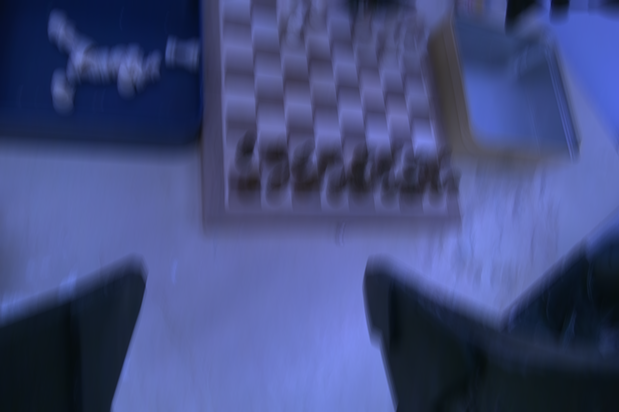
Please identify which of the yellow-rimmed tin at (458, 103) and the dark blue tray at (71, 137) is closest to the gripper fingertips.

The answer is the dark blue tray.

